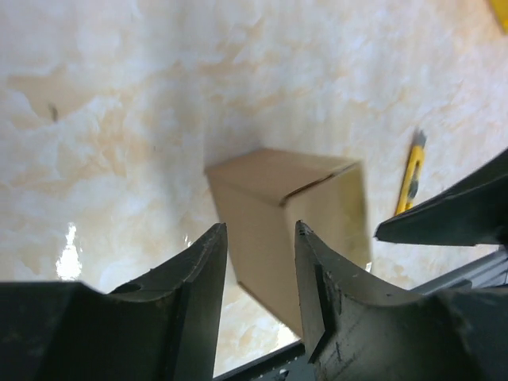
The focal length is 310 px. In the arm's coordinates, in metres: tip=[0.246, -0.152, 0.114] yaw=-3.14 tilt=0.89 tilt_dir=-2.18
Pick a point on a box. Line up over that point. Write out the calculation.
Box: pixel (265, 190)
Going straight down, the gripper lands at: (180, 196)
Error right in the picture ≈ 0.020 m
Error up in the picture ≈ 0.014 m
Picture right, in the arm's axes = (cos(yaw), sin(yaw)) = (cos(-3.14), sin(-3.14)) = (-1.000, -0.002)
Picture up, in the arm's axes = (-sin(yaw), cos(yaw)) = (0.002, -1.000)
Move = error right × picture right + error up × picture up = 0.020 × (-1.000, -0.002) + 0.014 × (0.002, -1.000) = (-0.020, -0.014) m
New position = tip + move = (0.246, -0.152) + (-0.020, -0.014) = (0.226, -0.166) m
Length of the move = √((-0.020)² + (-0.014)²) = 0.024 m
Lined up already (within 0.02 m)? 0.024 ≥ 0.02, so no
